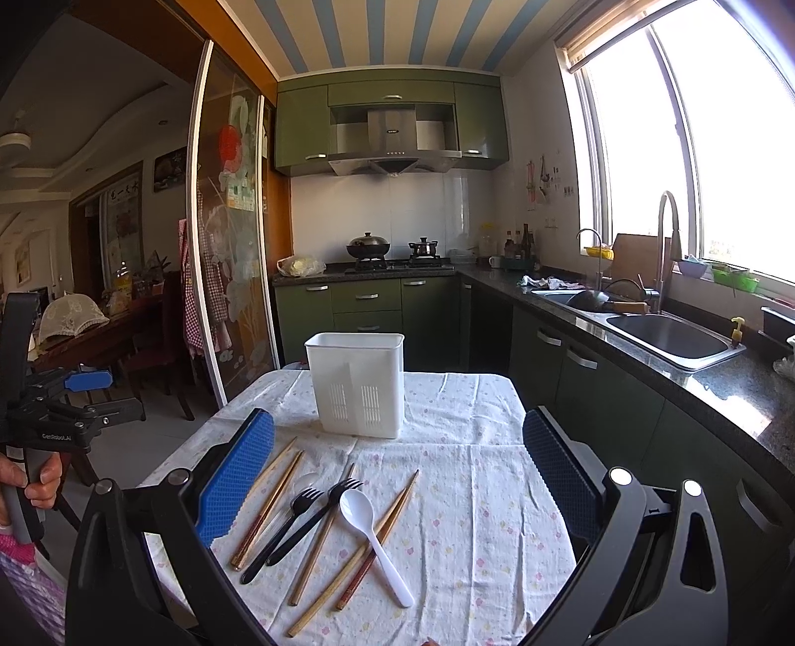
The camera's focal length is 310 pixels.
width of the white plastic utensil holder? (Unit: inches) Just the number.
5.7

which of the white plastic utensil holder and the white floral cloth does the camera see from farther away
white plastic utensil holder

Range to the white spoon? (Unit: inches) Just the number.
11.4

